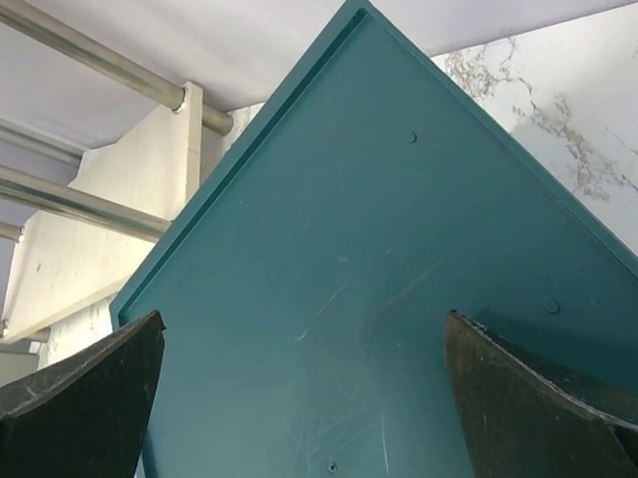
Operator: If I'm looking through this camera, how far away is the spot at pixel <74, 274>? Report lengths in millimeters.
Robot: 617 millimeters
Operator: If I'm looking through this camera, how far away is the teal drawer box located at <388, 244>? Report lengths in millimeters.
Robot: 183 millimeters
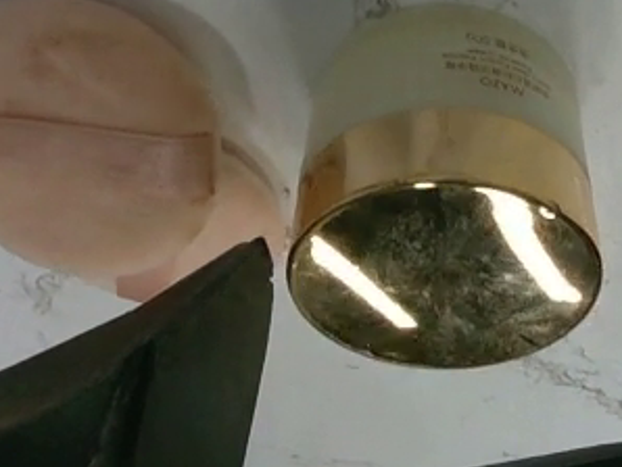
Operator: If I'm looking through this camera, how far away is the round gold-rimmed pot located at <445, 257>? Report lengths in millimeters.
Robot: 137 millimeters
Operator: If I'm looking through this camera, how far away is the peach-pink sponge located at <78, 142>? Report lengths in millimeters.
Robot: 165 millimeters
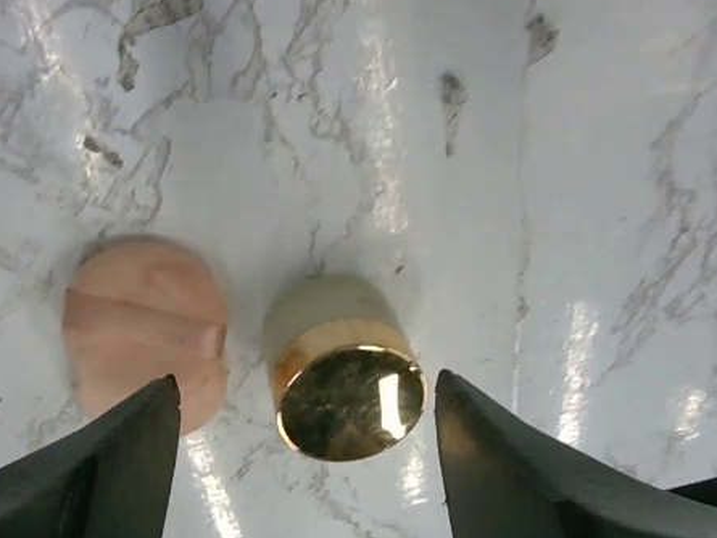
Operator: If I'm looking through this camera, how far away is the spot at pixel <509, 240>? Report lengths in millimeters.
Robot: 261 millimeters
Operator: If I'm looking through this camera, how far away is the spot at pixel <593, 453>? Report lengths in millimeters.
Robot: 345 millimeters
